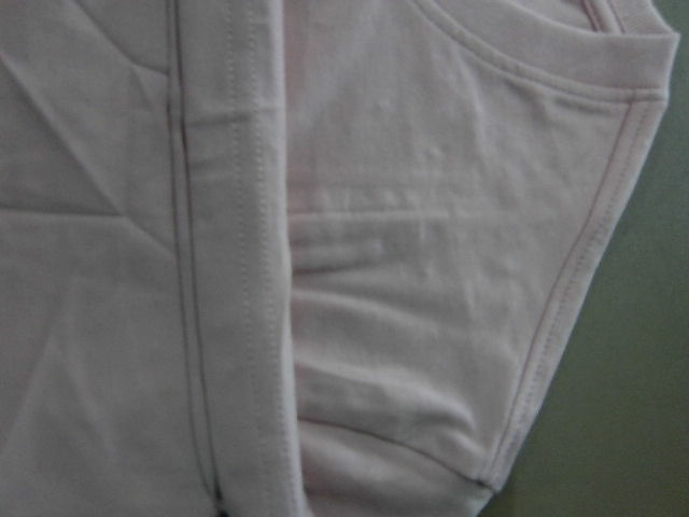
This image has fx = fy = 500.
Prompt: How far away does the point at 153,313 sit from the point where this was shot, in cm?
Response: About 13.3 centimeters.

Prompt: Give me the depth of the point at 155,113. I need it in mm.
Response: About 134 millimeters.

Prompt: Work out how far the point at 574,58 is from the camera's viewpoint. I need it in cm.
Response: About 15.6 centimeters.

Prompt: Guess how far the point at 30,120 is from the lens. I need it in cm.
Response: About 12.8 centimeters.

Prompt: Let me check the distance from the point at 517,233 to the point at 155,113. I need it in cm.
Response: About 11.0 centimeters.

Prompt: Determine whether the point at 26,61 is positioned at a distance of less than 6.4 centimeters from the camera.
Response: No.

